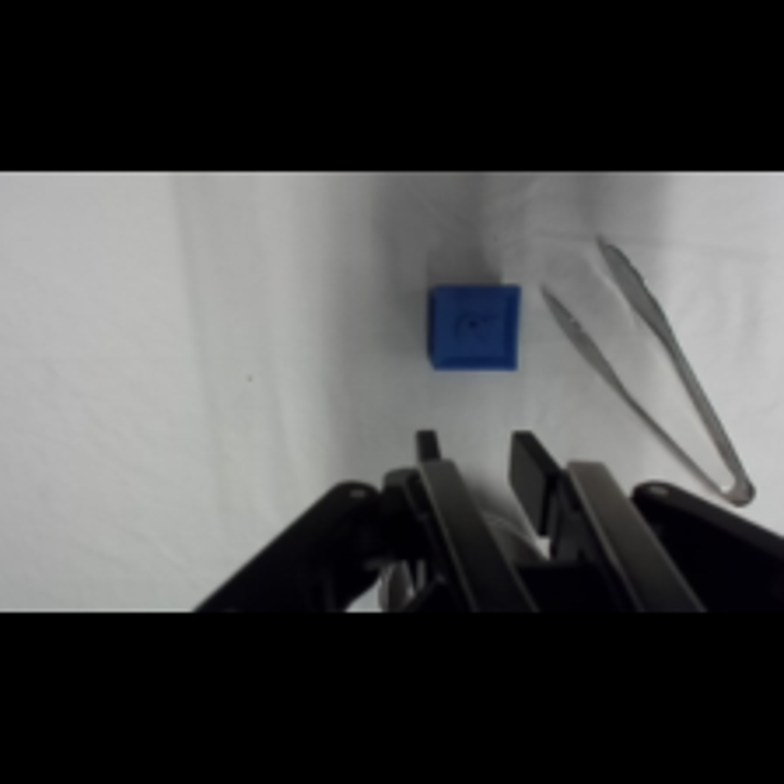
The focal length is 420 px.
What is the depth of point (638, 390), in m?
0.337
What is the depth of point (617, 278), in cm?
32.0
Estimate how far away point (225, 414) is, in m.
0.346
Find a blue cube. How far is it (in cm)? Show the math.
Position in the image: (474, 327)
Edges: (428, 327), (516, 327)
Size in pixels = 516 - 428 = 88 px
Real size ≈ 5.8 cm
Depth = focal length · real size / size in pixels = 420 · 5.8 / 88 = 27.7 cm
